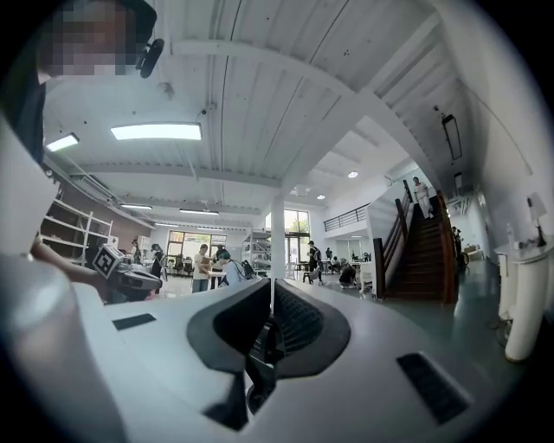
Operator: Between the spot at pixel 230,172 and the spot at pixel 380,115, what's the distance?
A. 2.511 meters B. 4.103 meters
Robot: A. 2.511 meters
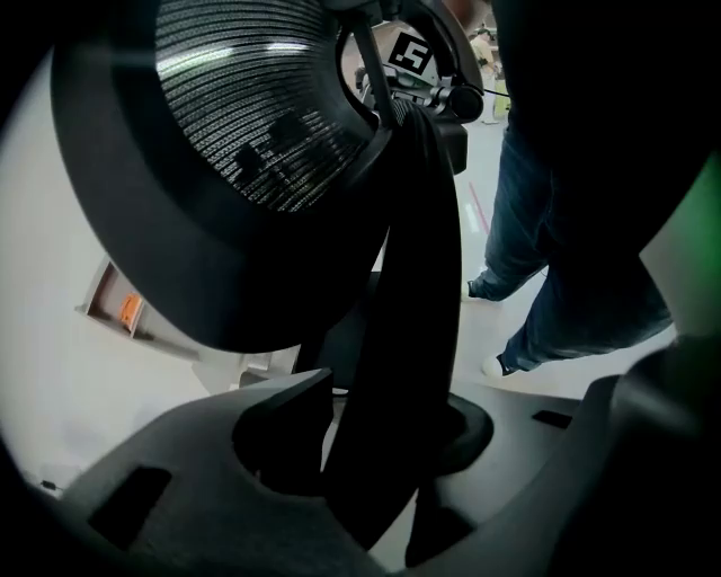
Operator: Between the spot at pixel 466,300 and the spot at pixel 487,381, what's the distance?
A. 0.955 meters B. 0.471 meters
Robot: B. 0.471 meters
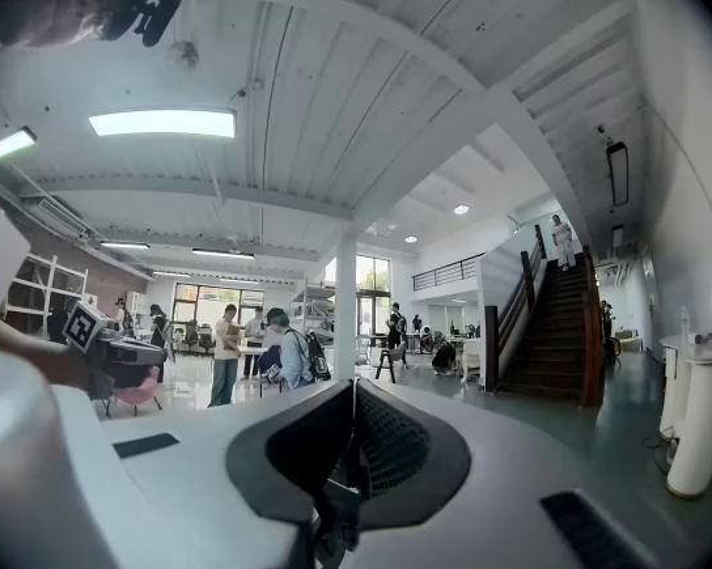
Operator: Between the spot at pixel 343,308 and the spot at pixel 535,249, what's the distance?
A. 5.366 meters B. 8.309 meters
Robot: A. 5.366 meters
